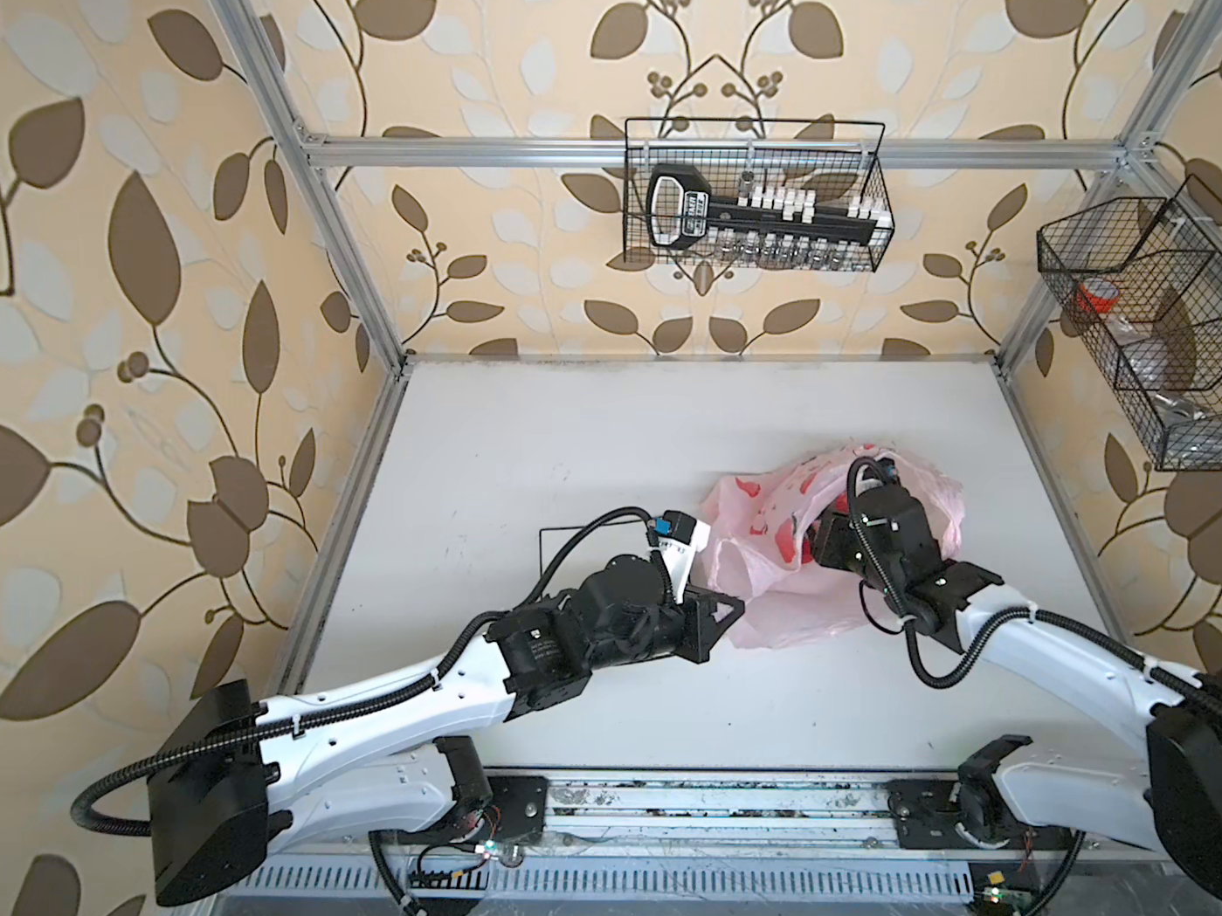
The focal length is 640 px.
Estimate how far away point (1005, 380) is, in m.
1.250
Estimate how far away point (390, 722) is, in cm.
47.1
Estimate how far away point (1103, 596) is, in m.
0.975
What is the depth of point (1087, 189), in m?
0.993
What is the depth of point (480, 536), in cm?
99.5
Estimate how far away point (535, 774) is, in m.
0.788
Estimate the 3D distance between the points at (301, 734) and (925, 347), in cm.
117.3
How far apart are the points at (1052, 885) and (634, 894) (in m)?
0.456
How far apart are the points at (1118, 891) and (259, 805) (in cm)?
85.4
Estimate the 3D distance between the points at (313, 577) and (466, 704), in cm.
63.2
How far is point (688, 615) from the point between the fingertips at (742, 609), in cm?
10.6
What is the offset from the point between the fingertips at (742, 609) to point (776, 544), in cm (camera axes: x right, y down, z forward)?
5.9, -5.3, 10.9
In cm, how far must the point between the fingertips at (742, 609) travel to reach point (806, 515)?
14.4
